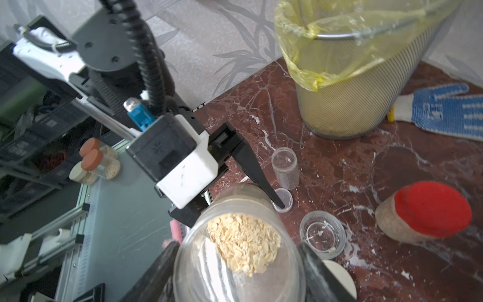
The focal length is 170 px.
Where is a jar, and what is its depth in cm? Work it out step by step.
Location: (99, 164)
Endpoints: (96, 174), (105, 155)
Size in the image = √((105 - 96)² + (174 - 155)²) = 21 px
Physical size ≈ 8.0 cm
Distance from the camera = focal length × physical size / size in the image = 170 × 8.0 / 21 = 64.8 cm
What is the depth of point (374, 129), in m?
0.44
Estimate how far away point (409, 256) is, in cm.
31.2
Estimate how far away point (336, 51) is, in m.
0.25
